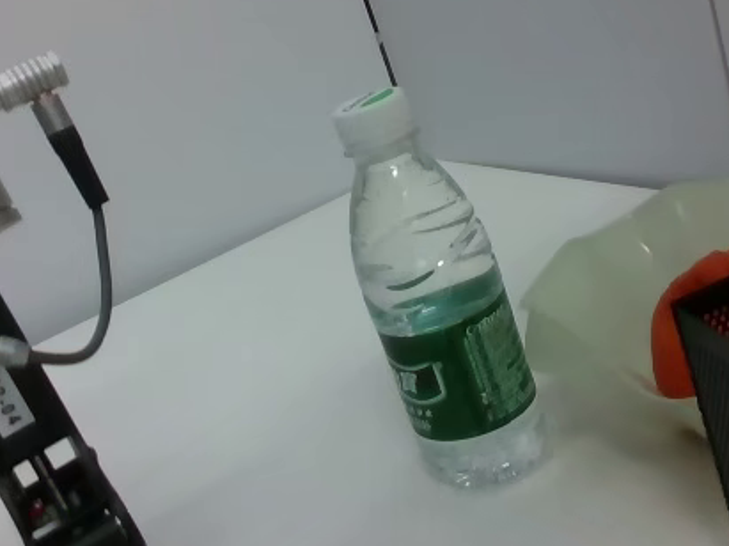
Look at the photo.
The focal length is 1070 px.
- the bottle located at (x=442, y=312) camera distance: 0.442 m
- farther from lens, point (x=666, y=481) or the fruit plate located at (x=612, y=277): the fruit plate located at (x=612, y=277)
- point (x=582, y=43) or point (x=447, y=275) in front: point (x=447, y=275)
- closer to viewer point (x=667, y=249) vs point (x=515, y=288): point (x=667, y=249)
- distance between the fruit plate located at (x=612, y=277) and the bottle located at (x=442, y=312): 0.136 m
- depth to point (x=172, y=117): 0.924 m
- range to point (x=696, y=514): 0.416 m
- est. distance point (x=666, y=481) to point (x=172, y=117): 0.604 m
